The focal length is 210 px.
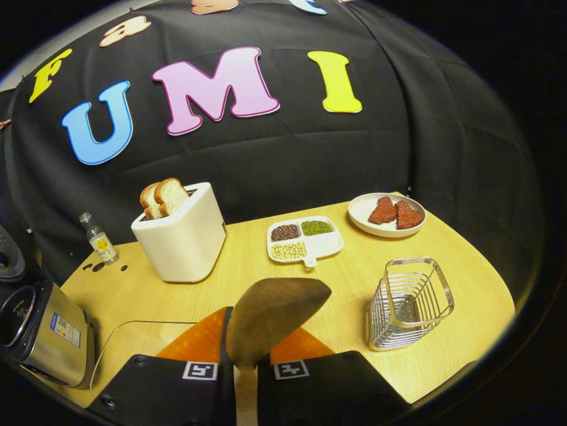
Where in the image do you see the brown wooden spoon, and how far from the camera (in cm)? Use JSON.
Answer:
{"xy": [273, 316], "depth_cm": 6.4}

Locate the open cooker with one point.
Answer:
[41,329]

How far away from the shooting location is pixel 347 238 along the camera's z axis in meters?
0.430

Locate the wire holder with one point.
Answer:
(408, 304)

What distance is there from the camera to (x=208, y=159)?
559 mm

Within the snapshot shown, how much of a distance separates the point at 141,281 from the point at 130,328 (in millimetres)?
161

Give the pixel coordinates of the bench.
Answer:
(467, 316)

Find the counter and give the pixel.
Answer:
[442, 355]

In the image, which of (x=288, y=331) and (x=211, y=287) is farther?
(x=211, y=287)

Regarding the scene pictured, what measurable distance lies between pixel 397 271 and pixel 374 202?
288mm

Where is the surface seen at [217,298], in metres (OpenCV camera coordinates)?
(-0.111, 0.172, 0.315)

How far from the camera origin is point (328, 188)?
0.712 m

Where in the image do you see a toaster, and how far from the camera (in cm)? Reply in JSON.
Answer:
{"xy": [182, 238], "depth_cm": 31.5}

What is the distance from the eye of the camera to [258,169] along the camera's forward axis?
616 mm

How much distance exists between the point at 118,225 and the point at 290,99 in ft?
2.509

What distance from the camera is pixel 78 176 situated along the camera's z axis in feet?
1.387

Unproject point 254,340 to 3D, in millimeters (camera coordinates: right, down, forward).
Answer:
(-9, 57, 65)

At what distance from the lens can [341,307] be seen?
266mm

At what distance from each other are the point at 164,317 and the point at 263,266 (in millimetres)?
222

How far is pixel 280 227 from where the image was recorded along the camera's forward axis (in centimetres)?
50.3

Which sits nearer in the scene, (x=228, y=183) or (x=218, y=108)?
(x=218, y=108)

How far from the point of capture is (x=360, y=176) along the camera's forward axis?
73.0 cm
